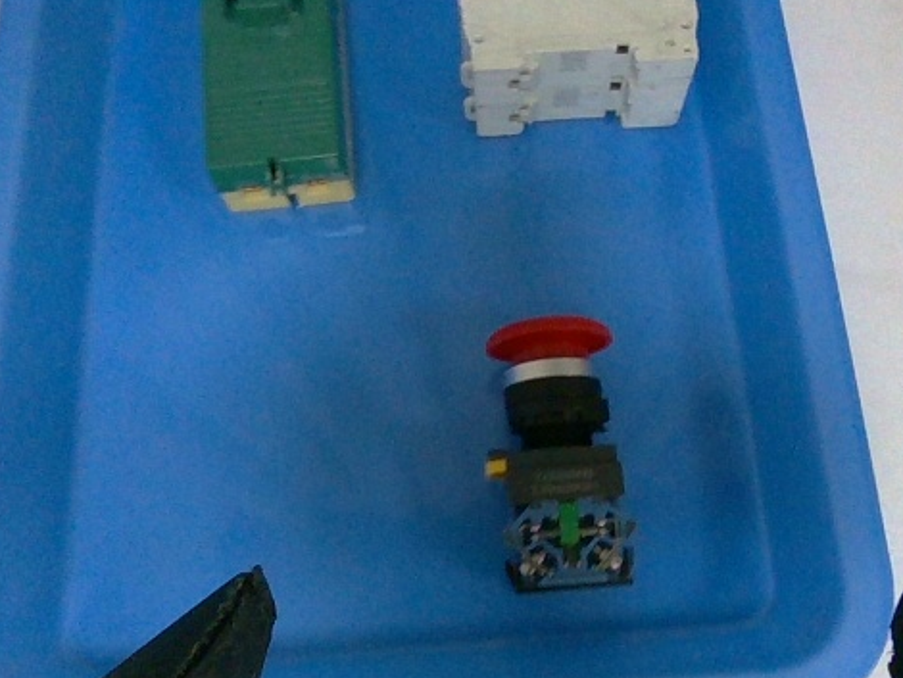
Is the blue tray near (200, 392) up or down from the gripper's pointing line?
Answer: down
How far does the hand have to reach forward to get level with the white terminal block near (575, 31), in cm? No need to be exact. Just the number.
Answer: 19
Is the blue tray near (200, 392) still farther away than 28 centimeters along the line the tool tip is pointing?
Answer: No.
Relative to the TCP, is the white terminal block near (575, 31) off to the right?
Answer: Yes.
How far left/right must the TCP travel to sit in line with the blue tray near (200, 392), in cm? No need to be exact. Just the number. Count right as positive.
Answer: -11
